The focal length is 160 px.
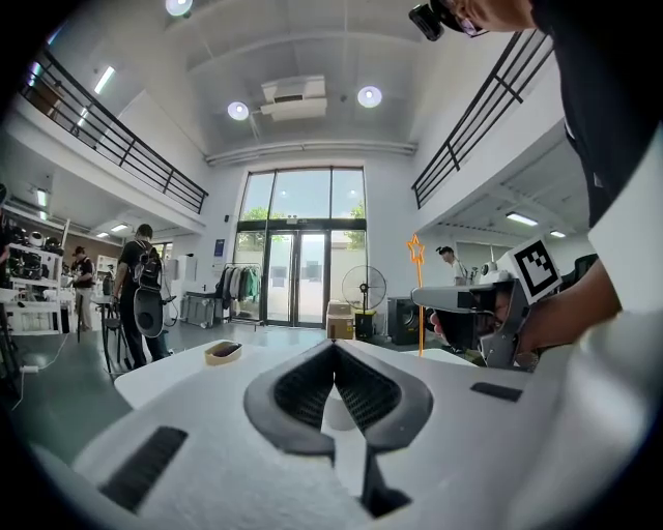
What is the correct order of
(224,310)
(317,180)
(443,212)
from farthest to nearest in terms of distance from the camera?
(317,180)
(224,310)
(443,212)

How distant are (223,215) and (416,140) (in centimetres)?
588.2

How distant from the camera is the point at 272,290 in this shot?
12.773ft

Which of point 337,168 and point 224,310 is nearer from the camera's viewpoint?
point 224,310

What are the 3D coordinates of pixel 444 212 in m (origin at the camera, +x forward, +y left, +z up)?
(2.610, -2.191, 1.005)

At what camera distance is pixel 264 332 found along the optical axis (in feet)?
10.357

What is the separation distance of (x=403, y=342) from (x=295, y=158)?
537.4 centimetres

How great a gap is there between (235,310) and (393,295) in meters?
4.181

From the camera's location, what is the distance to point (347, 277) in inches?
139.72

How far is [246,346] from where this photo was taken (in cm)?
71.5

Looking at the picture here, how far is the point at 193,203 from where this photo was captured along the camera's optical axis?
11.178 feet

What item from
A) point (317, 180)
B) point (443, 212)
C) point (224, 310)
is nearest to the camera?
point (443, 212)

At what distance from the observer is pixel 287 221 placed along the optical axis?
404.6 cm

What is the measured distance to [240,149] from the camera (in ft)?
11.817

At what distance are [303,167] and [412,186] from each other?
10.669 ft

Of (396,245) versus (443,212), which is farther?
(396,245)

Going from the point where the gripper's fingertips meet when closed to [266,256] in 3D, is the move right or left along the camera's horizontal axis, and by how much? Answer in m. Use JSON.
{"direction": "left", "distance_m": 1.761}

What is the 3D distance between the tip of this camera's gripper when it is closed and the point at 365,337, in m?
3.502

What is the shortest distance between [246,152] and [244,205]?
162.8cm

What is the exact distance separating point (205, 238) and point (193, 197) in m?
1.273

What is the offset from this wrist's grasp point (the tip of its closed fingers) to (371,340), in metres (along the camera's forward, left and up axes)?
(2.901, -0.787, -1.532)

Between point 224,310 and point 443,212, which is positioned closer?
point 443,212

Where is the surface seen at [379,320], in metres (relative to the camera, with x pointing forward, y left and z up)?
(3.394, -1.069, -1.300)

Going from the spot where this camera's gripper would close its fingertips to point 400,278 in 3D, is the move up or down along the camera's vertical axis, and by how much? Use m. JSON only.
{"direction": "down", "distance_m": 0.310}

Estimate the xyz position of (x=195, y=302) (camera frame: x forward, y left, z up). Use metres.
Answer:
(3.032, 3.350, -0.951)

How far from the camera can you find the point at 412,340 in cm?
268.5

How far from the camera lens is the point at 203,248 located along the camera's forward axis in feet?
11.975
